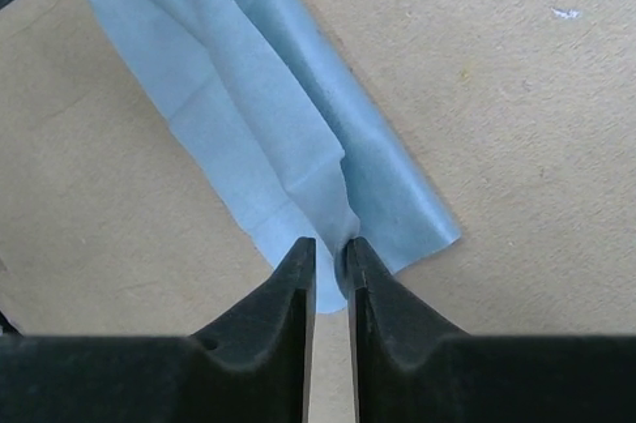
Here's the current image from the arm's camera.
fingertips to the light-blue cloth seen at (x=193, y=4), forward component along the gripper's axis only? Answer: Something like 5.4 cm.
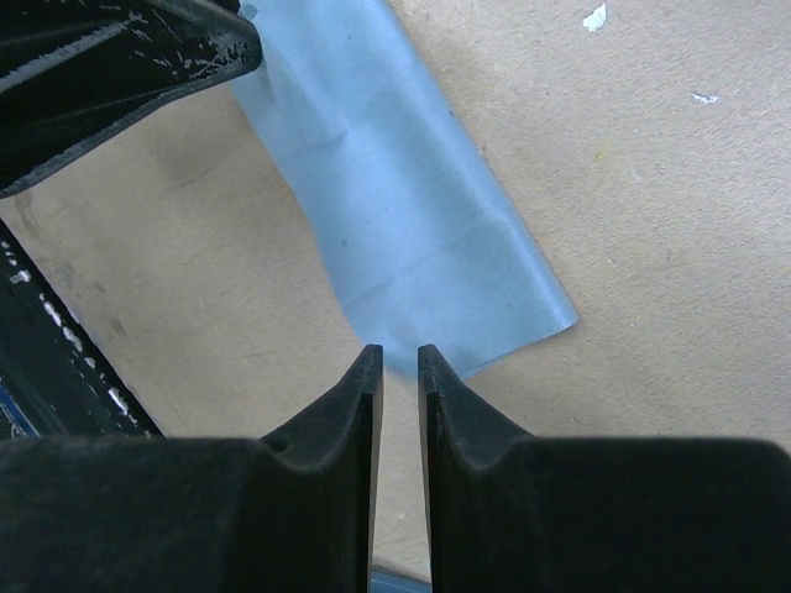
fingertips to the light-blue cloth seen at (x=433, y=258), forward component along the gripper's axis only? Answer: Something like 3.1 cm.
